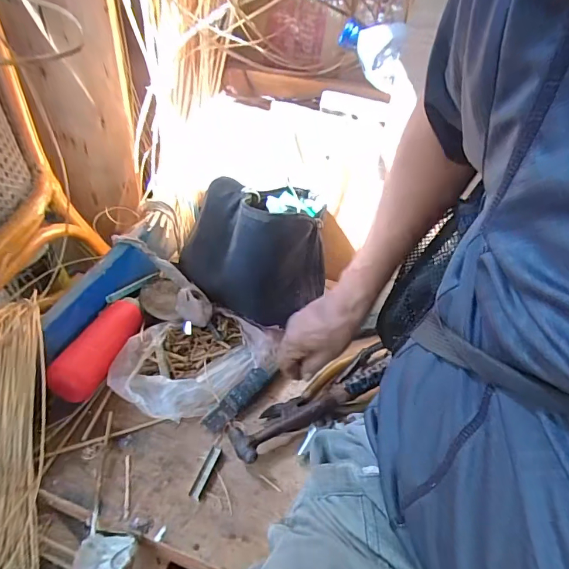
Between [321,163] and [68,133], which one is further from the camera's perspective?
[68,133]

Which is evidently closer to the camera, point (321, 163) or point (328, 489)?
point (328, 489)

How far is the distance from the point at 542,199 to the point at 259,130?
52.8 centimetres

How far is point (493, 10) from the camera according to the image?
0.17 meters

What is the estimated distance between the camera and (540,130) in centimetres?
16.3

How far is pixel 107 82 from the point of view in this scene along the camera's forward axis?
0.69m

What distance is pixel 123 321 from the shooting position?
0.53 m

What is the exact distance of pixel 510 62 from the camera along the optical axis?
0.17 metres

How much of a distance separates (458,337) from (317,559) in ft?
0.56

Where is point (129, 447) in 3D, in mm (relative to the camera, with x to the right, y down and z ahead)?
(-171, 179, 448)

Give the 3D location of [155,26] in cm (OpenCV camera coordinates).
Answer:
(-18.8, -37.6, 59.4)

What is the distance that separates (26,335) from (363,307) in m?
0.36

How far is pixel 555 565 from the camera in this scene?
0.17m

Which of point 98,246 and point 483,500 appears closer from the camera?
point 483,500

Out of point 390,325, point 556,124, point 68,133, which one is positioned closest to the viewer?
point 556,124

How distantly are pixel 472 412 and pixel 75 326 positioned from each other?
1.491ft

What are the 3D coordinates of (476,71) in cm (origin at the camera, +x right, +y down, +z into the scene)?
(8.9, -9.9, 19.0)

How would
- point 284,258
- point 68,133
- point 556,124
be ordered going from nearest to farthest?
point 556,124
point 284,258
point 68,133

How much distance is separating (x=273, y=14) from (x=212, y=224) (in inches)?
14.25

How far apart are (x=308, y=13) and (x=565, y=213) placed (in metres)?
0.62

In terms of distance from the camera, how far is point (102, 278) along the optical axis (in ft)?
1.73

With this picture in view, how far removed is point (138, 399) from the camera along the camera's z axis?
1.498 ft

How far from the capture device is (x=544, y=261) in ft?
0.54
